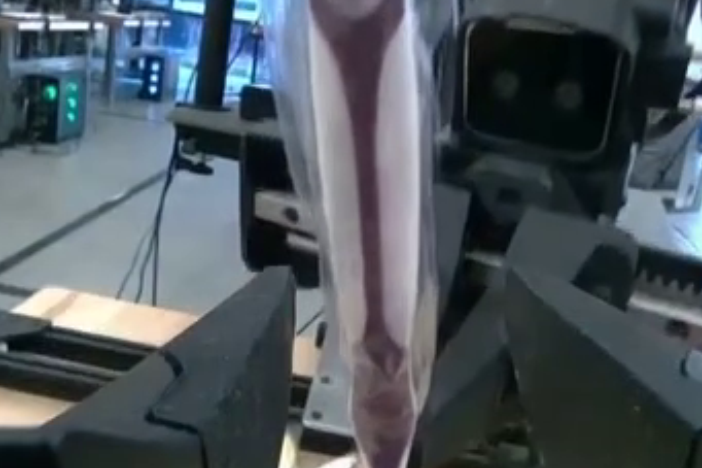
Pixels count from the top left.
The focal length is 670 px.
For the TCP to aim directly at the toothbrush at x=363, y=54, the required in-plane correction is 0.01 m left and 0.04 m up.
